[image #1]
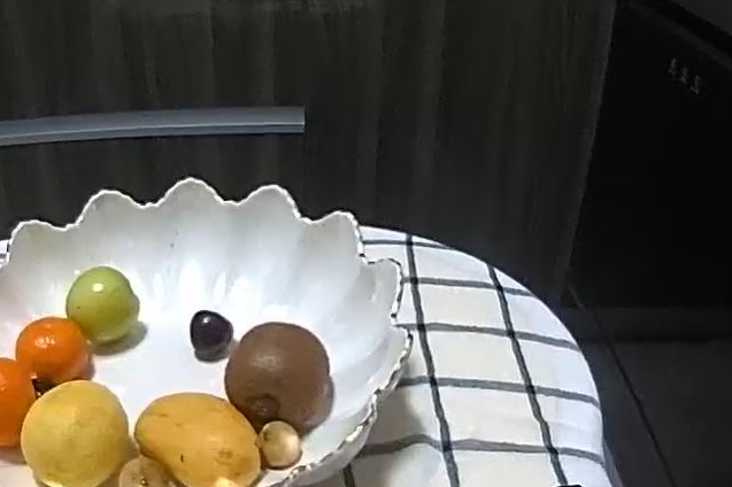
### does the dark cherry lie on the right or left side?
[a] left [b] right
[a] left

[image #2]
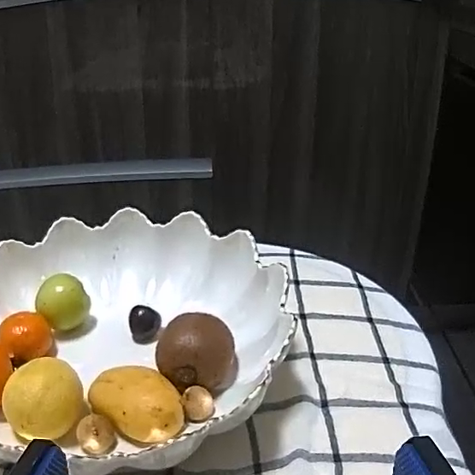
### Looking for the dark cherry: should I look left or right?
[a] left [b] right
[a] left

